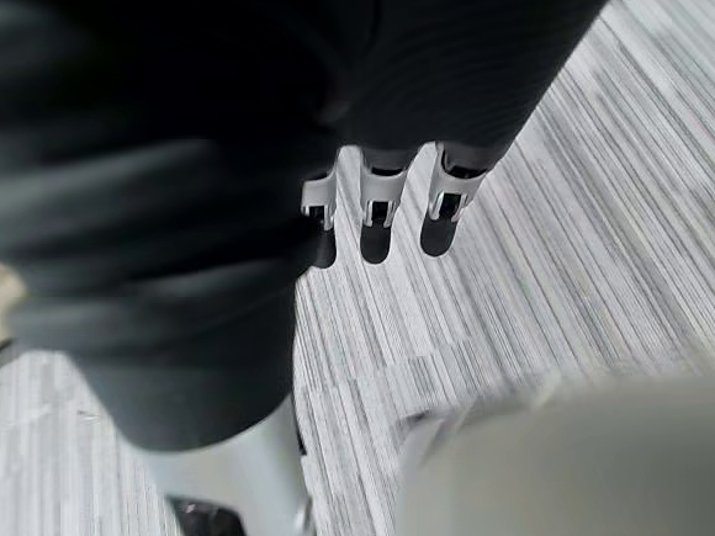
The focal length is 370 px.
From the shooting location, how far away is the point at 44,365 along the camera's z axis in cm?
98.8

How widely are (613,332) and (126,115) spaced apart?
0.571 m

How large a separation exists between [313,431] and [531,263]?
432 millimetres

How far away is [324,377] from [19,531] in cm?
96.6

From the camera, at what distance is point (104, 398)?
0.060 metres

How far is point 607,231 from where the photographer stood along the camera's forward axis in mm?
515

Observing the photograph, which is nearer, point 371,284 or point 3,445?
point 371,284

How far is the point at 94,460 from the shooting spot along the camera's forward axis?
2.645ft

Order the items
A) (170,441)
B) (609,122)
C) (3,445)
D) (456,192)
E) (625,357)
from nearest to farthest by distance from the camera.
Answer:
(170,441)
(456,192)
(625,357)
(609,122)
(3,445)

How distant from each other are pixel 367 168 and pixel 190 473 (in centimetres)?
10.7

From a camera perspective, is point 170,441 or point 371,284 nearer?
point 170,441

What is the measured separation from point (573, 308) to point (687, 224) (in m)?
0.168

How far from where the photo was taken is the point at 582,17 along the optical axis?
6.5cm

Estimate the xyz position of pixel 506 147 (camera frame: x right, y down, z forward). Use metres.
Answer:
(0.044, -0.035, 0.114)

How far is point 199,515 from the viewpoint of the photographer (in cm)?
6.9

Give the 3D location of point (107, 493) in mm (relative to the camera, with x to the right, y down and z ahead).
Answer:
(-545, 492, 761)

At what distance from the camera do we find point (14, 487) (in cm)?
91.0

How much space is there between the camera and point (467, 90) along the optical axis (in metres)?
0.075

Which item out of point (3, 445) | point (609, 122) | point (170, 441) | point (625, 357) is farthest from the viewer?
point (3, 445)

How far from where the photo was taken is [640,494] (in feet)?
0.594

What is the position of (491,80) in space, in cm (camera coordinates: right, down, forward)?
(2.5, -3.5, 7.4)

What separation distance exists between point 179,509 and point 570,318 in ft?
1.763

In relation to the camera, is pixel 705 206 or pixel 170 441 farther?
pixel 705 206
